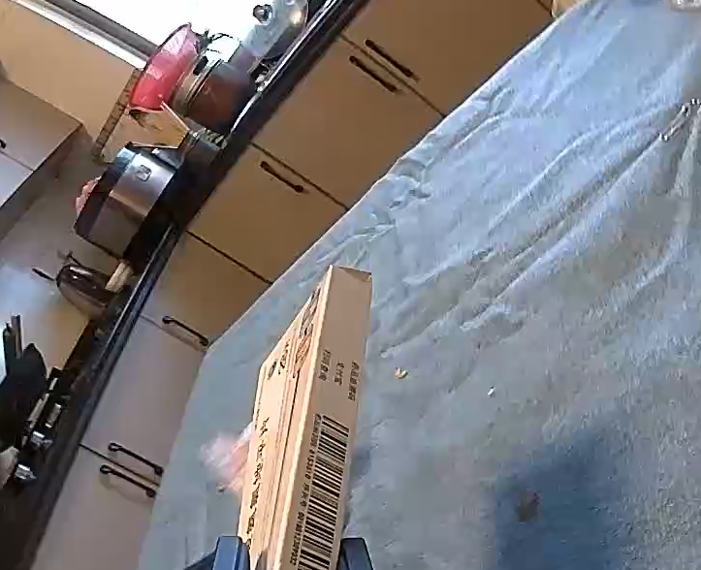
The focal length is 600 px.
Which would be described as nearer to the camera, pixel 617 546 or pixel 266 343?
pixel 617 546

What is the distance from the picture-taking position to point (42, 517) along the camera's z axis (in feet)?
3.046

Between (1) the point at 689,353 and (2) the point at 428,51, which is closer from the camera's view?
(1) the point at 689,353

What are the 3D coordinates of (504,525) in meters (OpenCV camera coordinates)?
(0.056, 0.083, 0.193)

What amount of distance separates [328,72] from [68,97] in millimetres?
1176

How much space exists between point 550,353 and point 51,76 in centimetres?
220.5

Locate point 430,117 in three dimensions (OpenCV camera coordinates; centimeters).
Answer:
(19.4, -40.6, 139.0)

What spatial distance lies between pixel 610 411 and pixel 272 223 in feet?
4.876

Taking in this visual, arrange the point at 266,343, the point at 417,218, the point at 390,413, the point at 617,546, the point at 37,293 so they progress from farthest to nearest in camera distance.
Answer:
1. the point at 37,293
2. the point at 266,343
3. the point at 417,218
4. the point at 390,413
5. the point at 617,546

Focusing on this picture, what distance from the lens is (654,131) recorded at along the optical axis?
0.250 metres

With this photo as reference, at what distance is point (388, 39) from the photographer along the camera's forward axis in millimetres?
1287

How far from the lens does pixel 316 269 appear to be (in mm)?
522

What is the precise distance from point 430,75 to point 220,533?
1.195 metres

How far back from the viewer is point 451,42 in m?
1.266

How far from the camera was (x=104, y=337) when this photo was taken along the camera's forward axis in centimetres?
126.9

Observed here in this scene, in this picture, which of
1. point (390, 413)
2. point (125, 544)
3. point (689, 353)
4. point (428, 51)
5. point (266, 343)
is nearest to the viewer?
point (689, 353)

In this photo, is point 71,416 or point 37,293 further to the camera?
point 37,293

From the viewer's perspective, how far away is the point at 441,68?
4.291 ft

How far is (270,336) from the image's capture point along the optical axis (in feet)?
1.693

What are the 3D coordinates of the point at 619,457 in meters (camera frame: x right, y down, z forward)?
(0.088, 0.051, 0.173)

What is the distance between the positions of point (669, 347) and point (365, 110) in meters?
1.295

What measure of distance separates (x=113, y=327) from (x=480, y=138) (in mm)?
1108

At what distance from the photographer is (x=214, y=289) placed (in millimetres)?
1604
